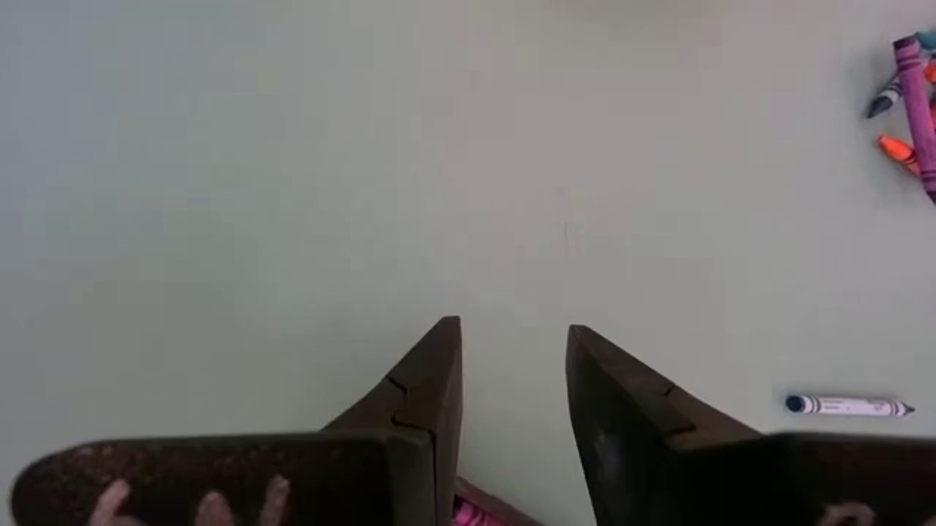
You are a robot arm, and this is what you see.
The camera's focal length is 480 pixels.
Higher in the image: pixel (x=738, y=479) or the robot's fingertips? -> In the image, the robot's fingertips appear higher than pixel (x=738, y=479).
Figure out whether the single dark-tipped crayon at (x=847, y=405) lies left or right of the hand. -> The single dark-tipped crayon at (x=847, y=405)? right.
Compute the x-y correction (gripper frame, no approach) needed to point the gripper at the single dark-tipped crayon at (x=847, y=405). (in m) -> It's 0.193 metres to the right and 0.105 metres down in the gripper's frame.
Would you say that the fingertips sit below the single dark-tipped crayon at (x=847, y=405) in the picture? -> No.
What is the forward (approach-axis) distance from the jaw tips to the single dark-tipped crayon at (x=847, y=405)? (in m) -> 0.117 metres more.
